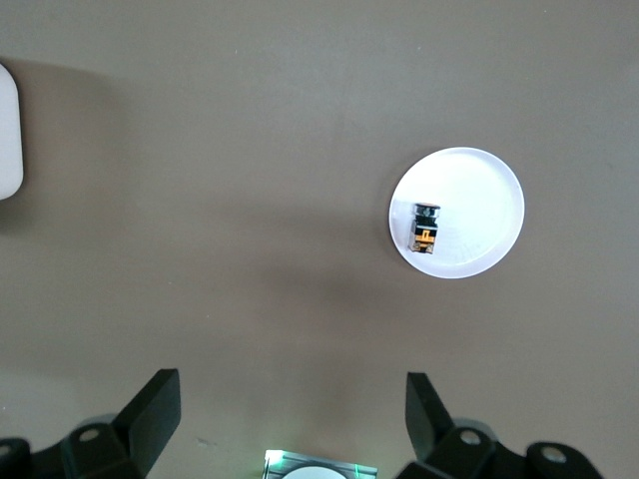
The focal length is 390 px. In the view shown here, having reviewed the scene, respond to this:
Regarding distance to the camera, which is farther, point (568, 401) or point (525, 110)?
point (568, 401)

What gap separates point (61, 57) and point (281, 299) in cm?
46.0

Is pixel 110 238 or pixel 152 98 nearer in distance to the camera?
pixel 152 98

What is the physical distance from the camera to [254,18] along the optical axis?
0.503m

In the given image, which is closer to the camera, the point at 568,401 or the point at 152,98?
the point at 152,98

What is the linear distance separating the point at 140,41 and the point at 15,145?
0.236 m

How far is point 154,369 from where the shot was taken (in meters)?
0.644

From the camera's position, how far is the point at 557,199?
0.540 m

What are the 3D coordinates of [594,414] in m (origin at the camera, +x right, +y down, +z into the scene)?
(0.443, 0.282, 0.621)

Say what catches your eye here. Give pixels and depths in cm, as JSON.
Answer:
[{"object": "white plate", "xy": [457, 212], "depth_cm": 54.7}, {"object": "box", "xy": [9, 130], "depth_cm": 53.3}, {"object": "orange switch", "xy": [426, 226], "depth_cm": 52.4}]

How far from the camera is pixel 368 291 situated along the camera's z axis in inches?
23.20

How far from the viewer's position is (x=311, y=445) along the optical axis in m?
0.665

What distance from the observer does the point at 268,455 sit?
67.4 cm

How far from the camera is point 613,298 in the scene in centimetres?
57.2

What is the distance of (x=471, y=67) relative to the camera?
504mm

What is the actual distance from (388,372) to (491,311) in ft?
0.613

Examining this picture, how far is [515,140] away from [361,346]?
0.377m

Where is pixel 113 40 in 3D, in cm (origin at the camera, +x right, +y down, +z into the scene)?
(-28.3, -27.3, 51.9)
